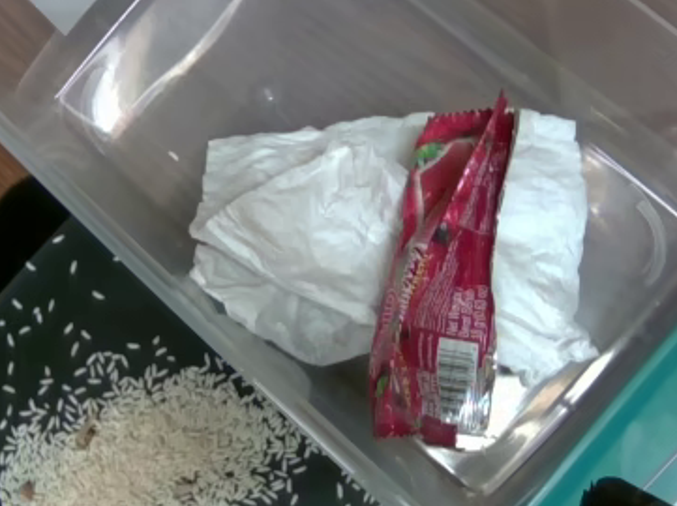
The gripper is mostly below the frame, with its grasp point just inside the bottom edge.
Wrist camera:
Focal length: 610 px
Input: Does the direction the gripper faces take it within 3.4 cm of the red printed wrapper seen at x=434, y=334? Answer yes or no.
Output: No.
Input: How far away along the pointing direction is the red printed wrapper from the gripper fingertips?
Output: 13.6 cm.
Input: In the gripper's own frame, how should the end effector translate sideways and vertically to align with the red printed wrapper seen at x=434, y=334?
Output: Right by 5.6 cm, then down by 5.0 cm.
